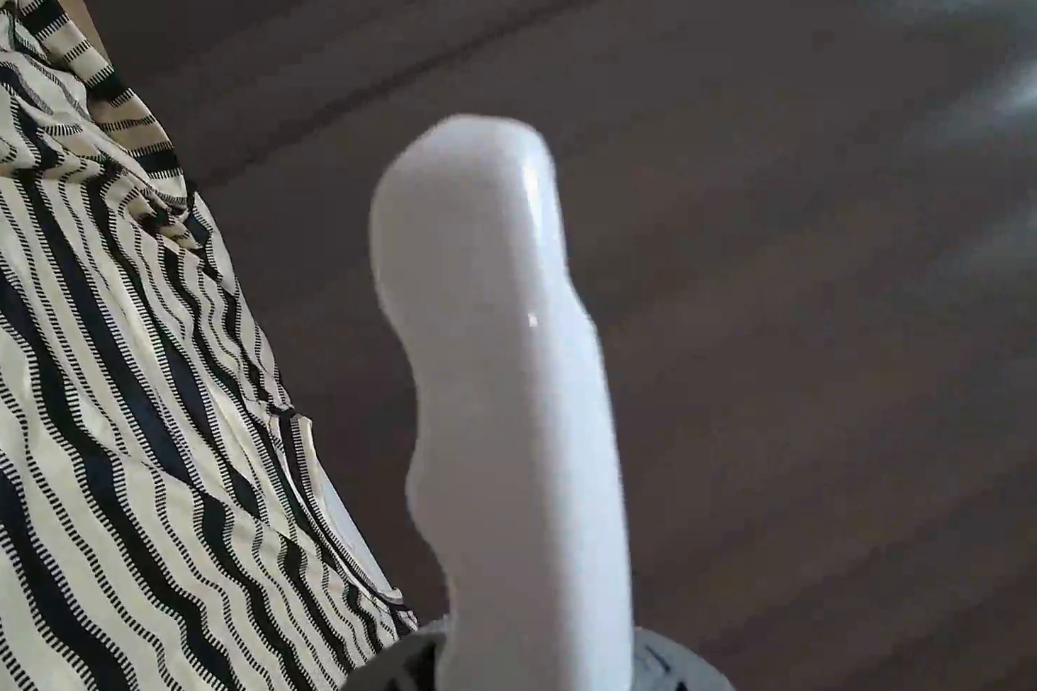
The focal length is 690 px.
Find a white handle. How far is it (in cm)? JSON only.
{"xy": [515, 497], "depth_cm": 8.2}
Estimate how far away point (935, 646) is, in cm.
121.4
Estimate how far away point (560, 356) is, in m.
0.079
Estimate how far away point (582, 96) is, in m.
1.038
